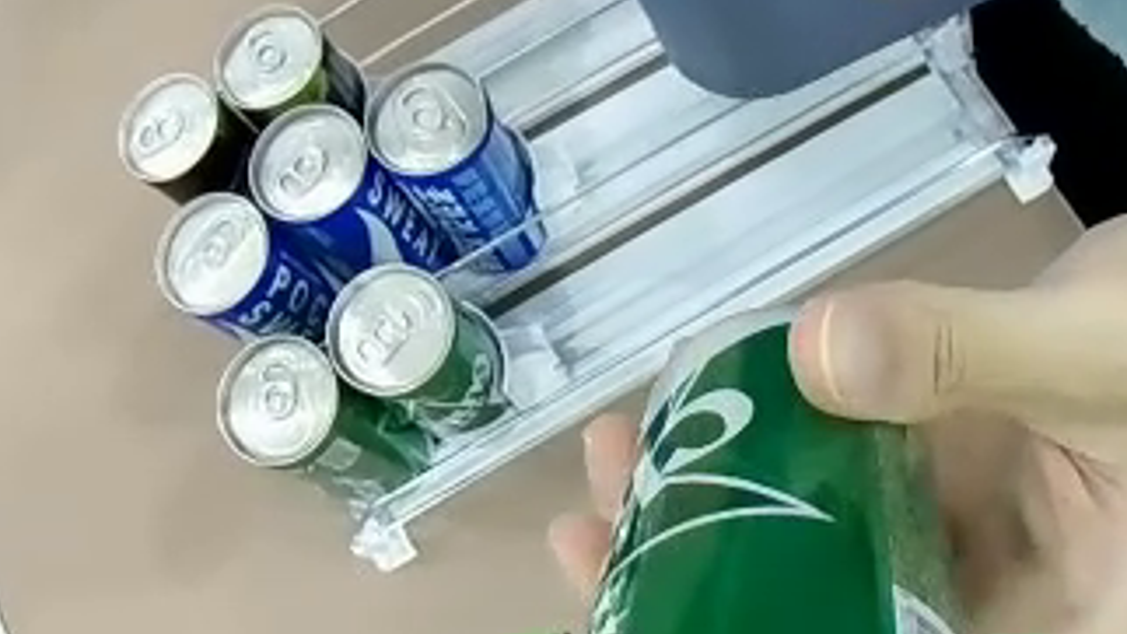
Estimate the distance between the camera and the blue can seen at (456, 159). A rough figure will do. Say it as you would aloud. Answer: Nineteen inches.
If you stretched a string from the blue can seen at (456, 159) straight to the green can seen at (411, 345), how long would it be? A rough figure will do. Say it as you would aloud. Answer: Three inches.
Does the green can seen at (411, 345) surpass 3.7 inches in width? Reply YES or NO. Answer: NO.
What is the depth value of the green can seen at (411, 345)? A rough figure will do. Say it as you would aloud. Answer: Eighteen inches.
